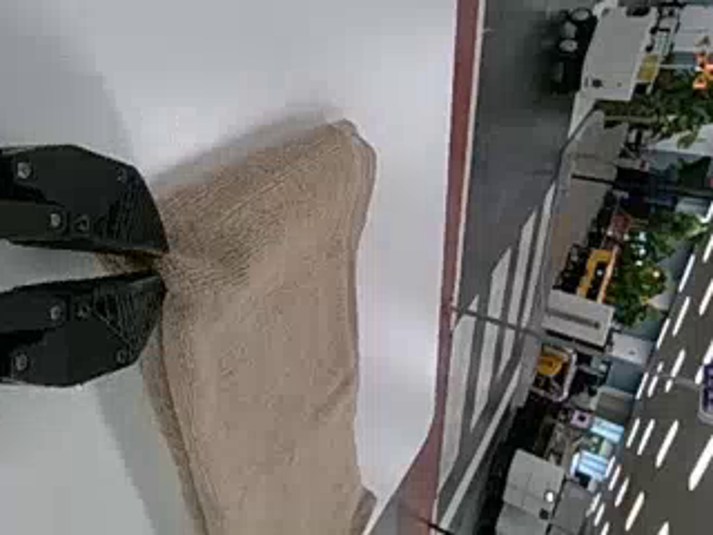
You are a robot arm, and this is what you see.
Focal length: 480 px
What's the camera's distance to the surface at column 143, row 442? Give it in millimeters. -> 258 millimeters.
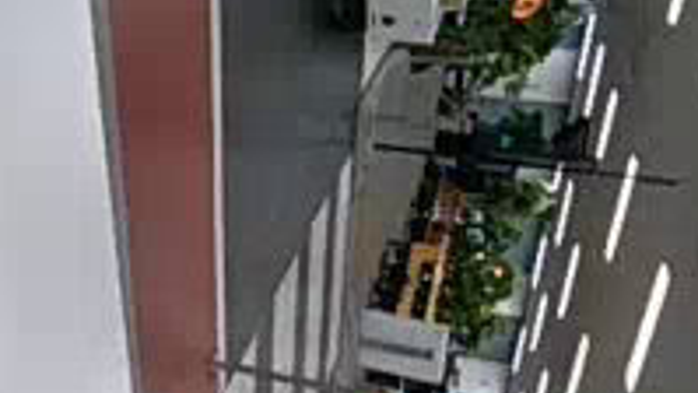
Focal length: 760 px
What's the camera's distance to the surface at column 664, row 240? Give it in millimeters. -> 6991 millimeters.
